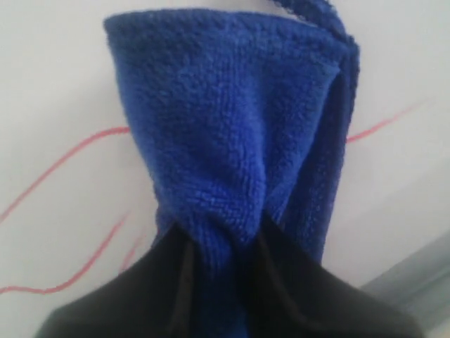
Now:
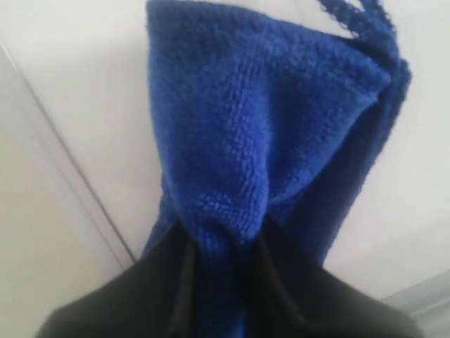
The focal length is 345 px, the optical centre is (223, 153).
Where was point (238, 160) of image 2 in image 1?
moved
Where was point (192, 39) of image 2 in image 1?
moved
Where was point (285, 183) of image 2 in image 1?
moved
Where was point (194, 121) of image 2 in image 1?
moved
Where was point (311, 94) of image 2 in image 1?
moved
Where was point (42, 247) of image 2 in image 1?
out of view
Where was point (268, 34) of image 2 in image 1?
moved
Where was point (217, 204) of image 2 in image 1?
moved
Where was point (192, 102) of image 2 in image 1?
moved
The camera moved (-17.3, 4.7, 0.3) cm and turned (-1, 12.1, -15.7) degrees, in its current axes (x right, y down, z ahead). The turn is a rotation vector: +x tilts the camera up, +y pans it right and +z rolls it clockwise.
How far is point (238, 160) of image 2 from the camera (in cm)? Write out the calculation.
Same point in image 1: it moved, so can't triangulate
Depth by eye ≈ 9.8 cm
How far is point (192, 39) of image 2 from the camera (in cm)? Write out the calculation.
Same point in image 1: it moved, so can't triangulate
Depth by eye ≈ 9.2 cm
